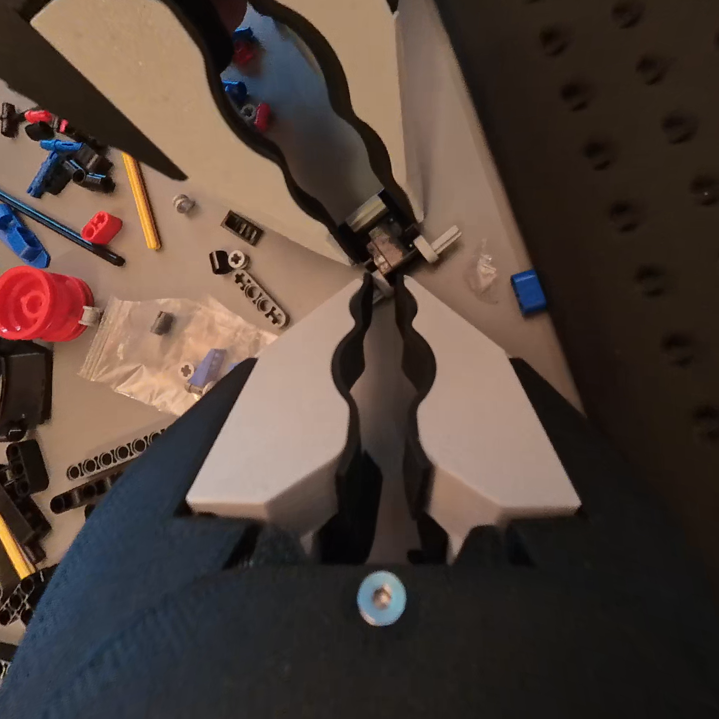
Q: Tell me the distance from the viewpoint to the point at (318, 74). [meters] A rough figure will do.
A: 0.16 m
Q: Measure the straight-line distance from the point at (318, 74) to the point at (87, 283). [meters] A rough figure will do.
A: 0.14 m
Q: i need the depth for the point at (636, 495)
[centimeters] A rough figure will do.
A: 6 cm
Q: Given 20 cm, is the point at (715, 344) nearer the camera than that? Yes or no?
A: Yes
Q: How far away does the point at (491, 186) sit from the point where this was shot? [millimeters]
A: 143 mm
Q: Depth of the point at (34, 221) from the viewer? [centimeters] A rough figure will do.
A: 20 cm
